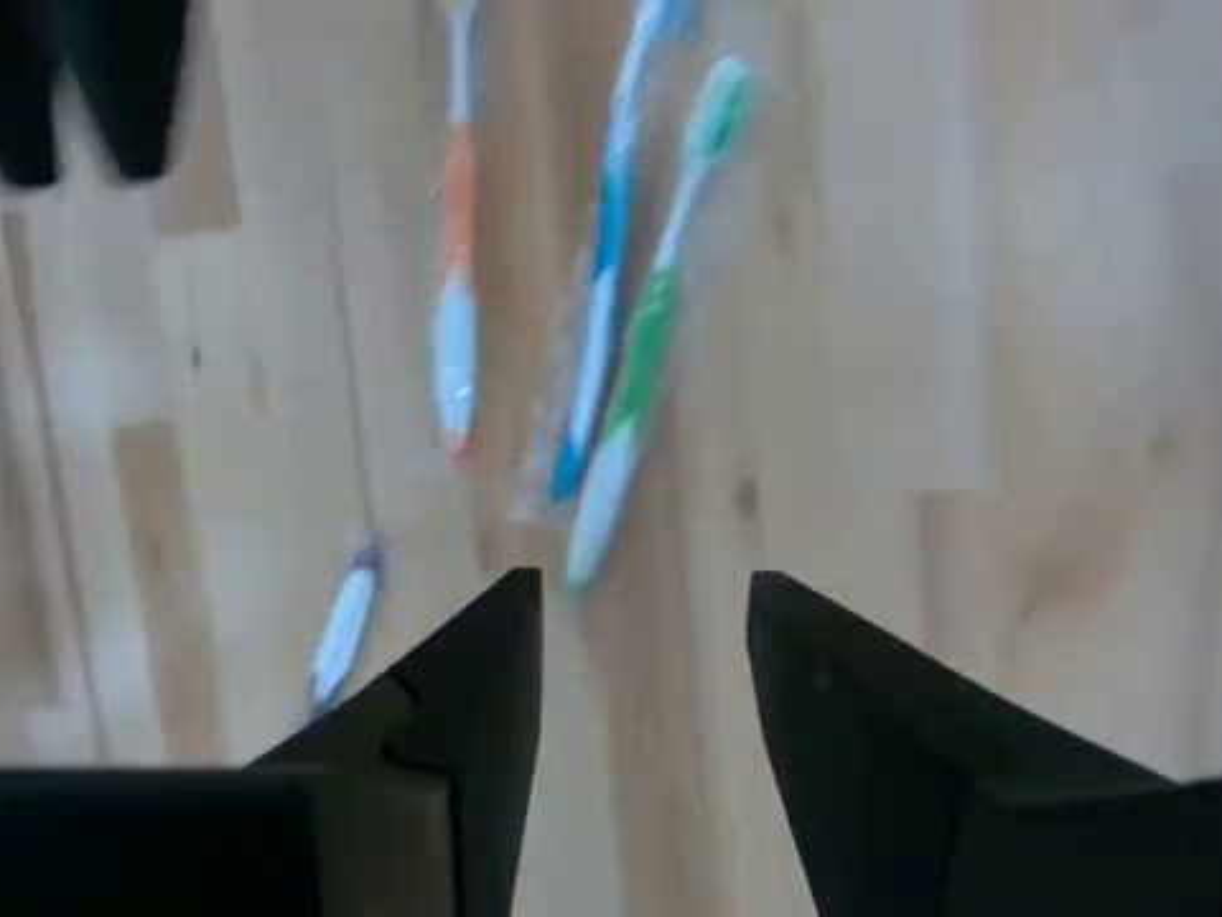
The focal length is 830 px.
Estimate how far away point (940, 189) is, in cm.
24.2
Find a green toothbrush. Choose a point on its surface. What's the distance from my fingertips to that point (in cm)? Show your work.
Where the fingertips would meet: pixel (649, 601), depth ≈ 10.9 cm
Green toothbrush: pixel (716, 118), depth ≈ 25.1 cm
Ahead = object depth - fingertip depth = 25.1 - 10.9 = 14.2 cm
Right of the fingertips ≈ 3.4 cm
Down from the fingertips ≈ -12.2 cm
Distance = √(ahead² + right² + down²) = √(14.2² + 3.4² + (-12.2)²) = 19.0 cm
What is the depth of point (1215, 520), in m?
0.23
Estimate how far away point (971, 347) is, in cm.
24.6
